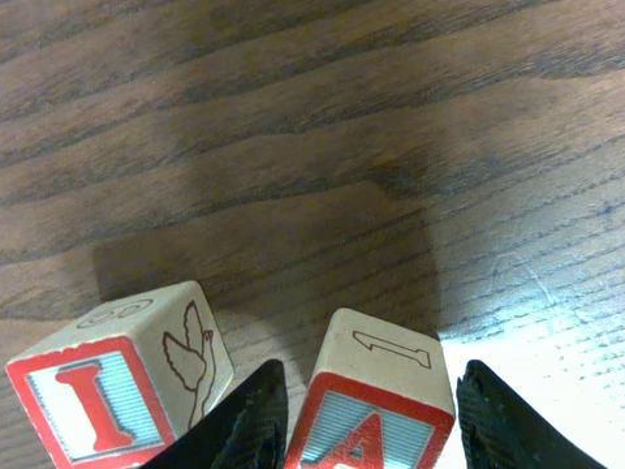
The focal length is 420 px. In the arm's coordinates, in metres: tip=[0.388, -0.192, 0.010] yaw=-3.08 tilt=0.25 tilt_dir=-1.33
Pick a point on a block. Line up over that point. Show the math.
Block: pixel (119, 382)
Spot straight below the gripper: (364, 384)
Offset right in the image ≈ -0.050 m
Offset up in the image ≈ 0.006 m
Image right, in the arm's axes = (cos(yaw), sin(yaw)) = (cos(-3.08), sin(-3.08)) = (-0.998, -0.062)
Image up, in the arm's axes = (-sin(yaw), cos(yaw)) = (0.062, -0.998)
Move = offset right × image right + offset up × image up = -0.050 × (-0.998, -0.062) + 0.006 × (0.062, -0.998) = (0.050, -0.003) m
New position = tip + move = (0.388, -0.192) + (0.050, -0.003) = (0.438, -0.195) m
Length of the move = √(0.050² + (-0.003)²) = 0.050 m
Lined up before the move (within 0.02 m)? 0.050 ≥ 0.02, so no
